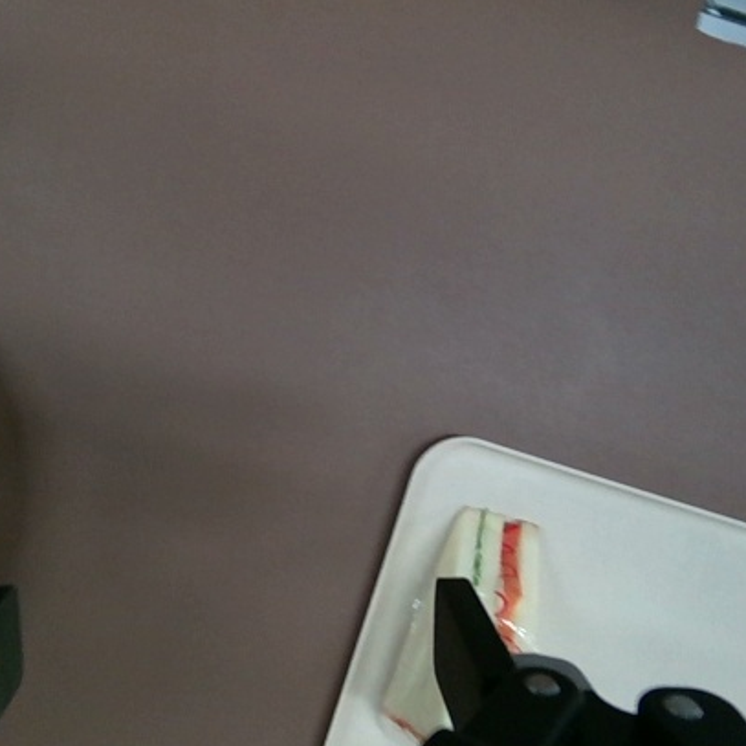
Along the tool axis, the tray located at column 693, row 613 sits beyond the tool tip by 10.1 in.
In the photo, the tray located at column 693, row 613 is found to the right of the gripper.
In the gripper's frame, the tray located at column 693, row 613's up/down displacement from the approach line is 6.3 in down.
